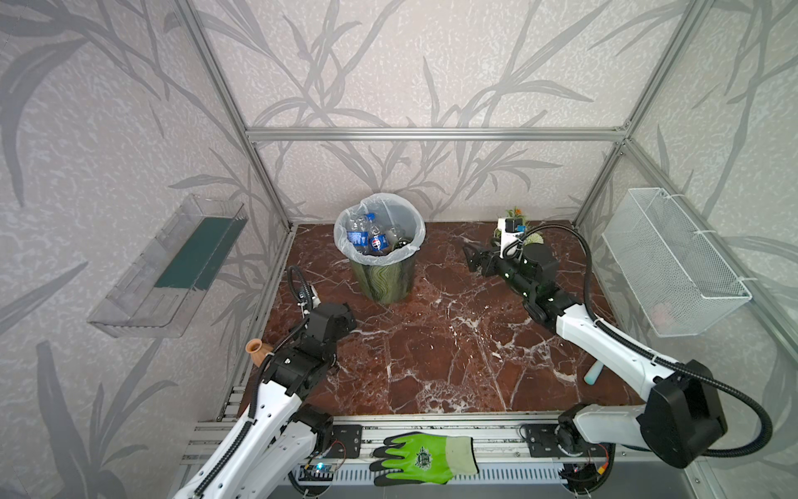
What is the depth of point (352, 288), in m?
1.040
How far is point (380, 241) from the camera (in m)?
0.918
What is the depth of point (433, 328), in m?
0.946
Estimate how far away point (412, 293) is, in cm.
102.8
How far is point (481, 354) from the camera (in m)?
0.894
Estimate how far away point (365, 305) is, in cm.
100.5
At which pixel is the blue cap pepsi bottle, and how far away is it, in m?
(378, 243), 0.917 m
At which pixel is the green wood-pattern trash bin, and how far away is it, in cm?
(389, 284), 90.4 cm
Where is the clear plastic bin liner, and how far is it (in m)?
(390, 209), 0.946 m
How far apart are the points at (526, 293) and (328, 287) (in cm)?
66.6
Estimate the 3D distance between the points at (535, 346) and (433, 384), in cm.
32.8
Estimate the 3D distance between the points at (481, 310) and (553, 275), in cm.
41.6
